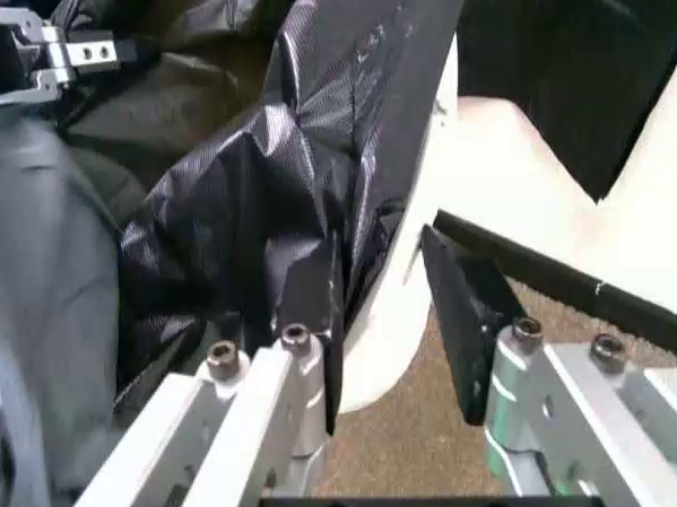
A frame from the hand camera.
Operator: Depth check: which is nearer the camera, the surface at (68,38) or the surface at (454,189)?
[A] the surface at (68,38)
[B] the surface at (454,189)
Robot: A
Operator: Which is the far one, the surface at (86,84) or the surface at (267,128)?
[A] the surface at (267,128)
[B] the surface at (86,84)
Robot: B
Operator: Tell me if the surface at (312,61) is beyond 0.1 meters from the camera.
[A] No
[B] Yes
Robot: B
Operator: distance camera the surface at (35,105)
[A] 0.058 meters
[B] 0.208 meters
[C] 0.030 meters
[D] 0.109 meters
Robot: B
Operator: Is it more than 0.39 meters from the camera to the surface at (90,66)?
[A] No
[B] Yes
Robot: A
